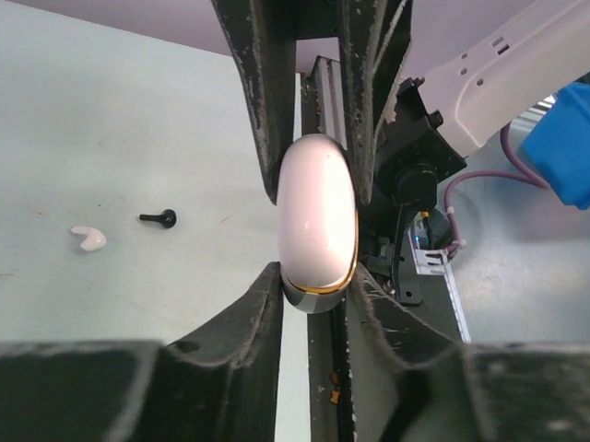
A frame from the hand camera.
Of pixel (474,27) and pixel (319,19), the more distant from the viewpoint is pixel (474,27).
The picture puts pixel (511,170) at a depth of five hundred sixty-seven millimetres.
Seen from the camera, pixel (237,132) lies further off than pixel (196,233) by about ninety-seven millimetres.
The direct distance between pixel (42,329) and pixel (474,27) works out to six hundred forty-eight millimetres.
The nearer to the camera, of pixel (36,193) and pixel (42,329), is pixel (42,329).
